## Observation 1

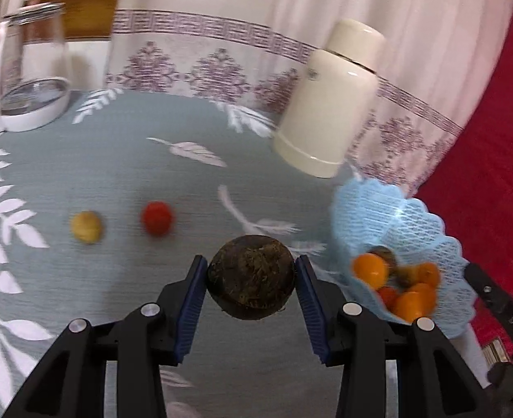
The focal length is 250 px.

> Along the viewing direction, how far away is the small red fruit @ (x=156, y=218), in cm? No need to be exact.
The distance from the camera to the small red fruit @ (x=156, y=218) is 20 cm.
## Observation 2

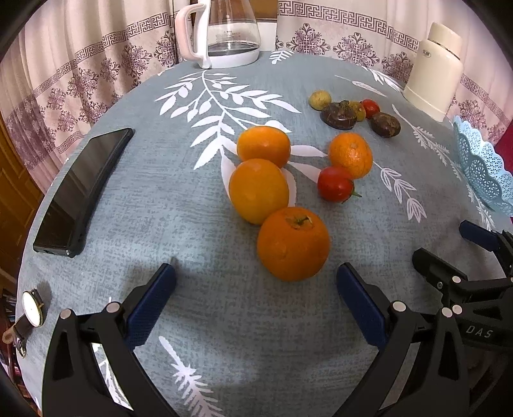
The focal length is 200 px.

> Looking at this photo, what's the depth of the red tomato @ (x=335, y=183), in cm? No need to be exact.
The distance between the lens and the red tomato @ (x=335, y=183) is 13 cm.
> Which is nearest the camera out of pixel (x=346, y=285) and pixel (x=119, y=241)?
Between pixel (x=119, y=241) and pixel (x=346, y=285), the nearer to the camera turns out to be pixel (x=346, y=285).
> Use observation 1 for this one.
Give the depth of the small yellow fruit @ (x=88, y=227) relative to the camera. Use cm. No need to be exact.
Judging by eye, the small yellow fruit @ (x=88, y=227) is 17 cm from the camera.
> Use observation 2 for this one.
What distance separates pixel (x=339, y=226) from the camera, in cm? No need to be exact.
Measured from the camera, pixel (x=339, y=226) is 13 cm away.
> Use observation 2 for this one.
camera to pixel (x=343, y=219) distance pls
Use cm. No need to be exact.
In camera coordinates, pixel (x=343, y=219) has a depth of 13 cm.
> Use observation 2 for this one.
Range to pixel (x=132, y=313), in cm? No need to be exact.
The camera's distance to pixel (x=132, y=313) comes out to 6 cm.
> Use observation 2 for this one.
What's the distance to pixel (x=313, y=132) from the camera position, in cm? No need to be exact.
The camera sees pixel (x=313, y=132) at a depth of 19 cm.
